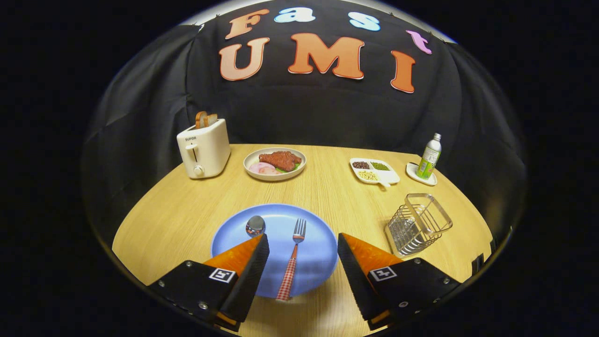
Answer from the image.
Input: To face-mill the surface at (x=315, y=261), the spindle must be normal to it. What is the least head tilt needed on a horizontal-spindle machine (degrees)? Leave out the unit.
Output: 86
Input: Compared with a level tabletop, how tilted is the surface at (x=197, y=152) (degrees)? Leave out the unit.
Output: 86
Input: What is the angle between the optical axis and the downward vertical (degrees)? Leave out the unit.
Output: 59
